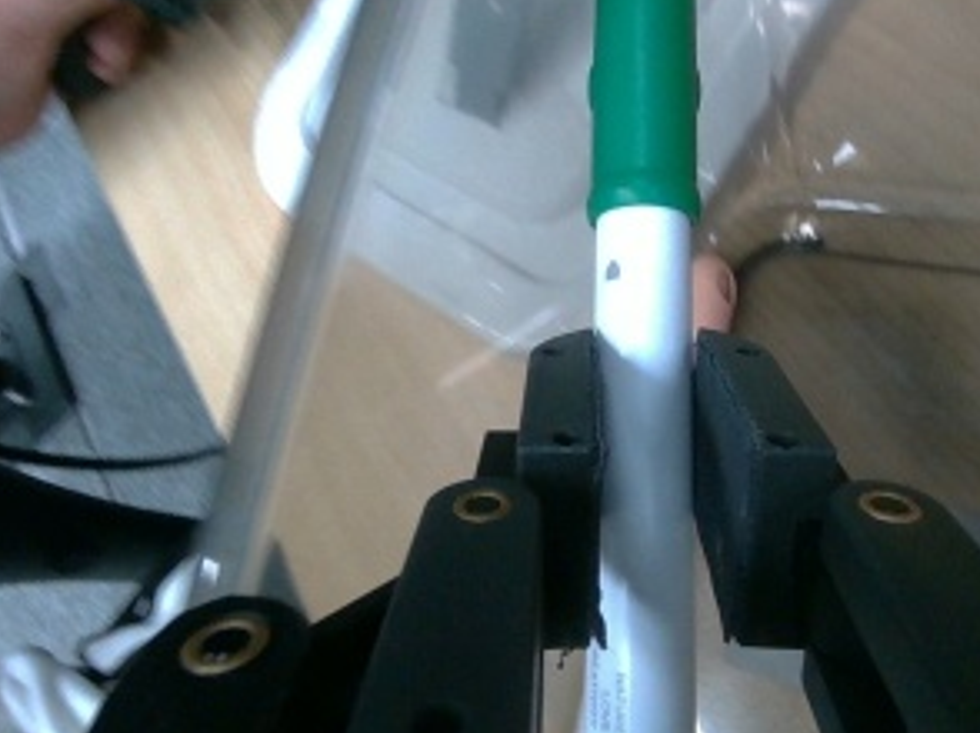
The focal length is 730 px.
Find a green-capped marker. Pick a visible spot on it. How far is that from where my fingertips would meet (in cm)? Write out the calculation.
Where the fingertips would meet: pixel (628, 418), depth ≈ 11.2 cm
Green-capped marker: pixel (645, 88), depth ≈ 10.8 cm
Forward = object depth − fingertip depth = 10.8 − 11.2 = -0.4 cm
Right of the fingertips ≈ 0.2 cm
Down from the fingertips ≈ -5.0 cm
Total distance = √(forward² + right² + down²) = √((-0.4)² + 0.2² + (-5.0)²) = 5.0 cm
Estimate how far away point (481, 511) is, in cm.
7.5
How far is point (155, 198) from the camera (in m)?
0.295
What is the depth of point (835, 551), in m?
0.070
